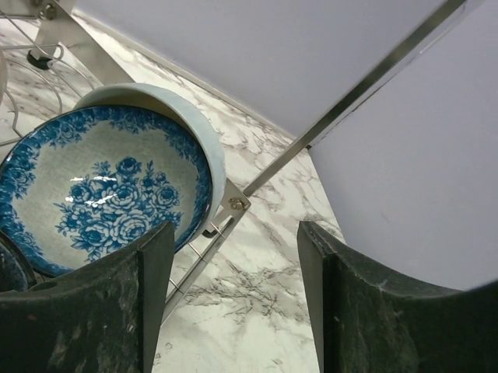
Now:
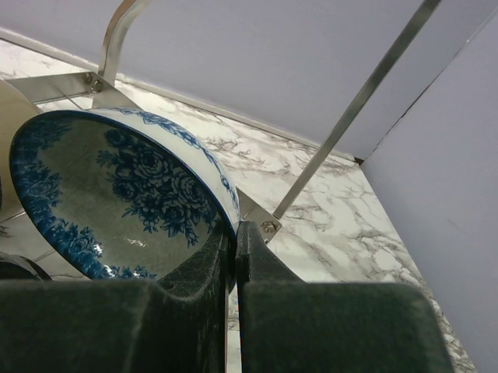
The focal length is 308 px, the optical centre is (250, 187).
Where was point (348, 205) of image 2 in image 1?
[297, 188]
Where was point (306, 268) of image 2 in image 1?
[258, 246]
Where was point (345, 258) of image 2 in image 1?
[293, 239]
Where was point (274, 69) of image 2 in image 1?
[245, 38]
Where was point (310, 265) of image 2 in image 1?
[263, 243]
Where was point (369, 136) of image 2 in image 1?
hidden
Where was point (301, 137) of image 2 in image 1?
[258, 114]
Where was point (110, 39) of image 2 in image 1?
out of view
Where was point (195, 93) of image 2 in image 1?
[156, 46]
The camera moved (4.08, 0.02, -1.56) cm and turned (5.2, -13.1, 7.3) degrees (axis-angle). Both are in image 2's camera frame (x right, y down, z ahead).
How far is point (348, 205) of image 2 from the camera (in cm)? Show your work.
Same point in image 1: (297, 188)
Lens distortion: small
Corrected for the turn = (297, 188) rotated by (-5.2, 13.1, -7.3) degrees = (375, 206)
Parallax in x = 375 − 348 = 27 px
Pixels from centre = 375 − 250 = 125 px
Depth = (focal length × move right − pixels from centre × move ahead) ÷ parallax = (308 × 4.08 − 125 × (-1.56)) ÷ 27 = (1256.64 − (-195)) ÷ 27 = 1451.64 ÷ 27 = 53.8 cm
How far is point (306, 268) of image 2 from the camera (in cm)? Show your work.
Same point in image 1: (258, 246)
Lens distortion: small
Corrected for the turn = (258, 246) rotated by (-5.2, 13.1, -7.3) degrees = (341, 272)
Parallax in x = 341 − 306 = 35 px
Pixels from centre = 341 − 250 = 91 px
Depth = (focal length × move right − pixels from centre × move ahead) ÷ parallax = (308 × 4.08 − 91 × (-1.56)) ÷ 35 = (1256.64 − (-141.96)) ÷ 35 = 1398.6 ÷ 35 = 40.0 cm
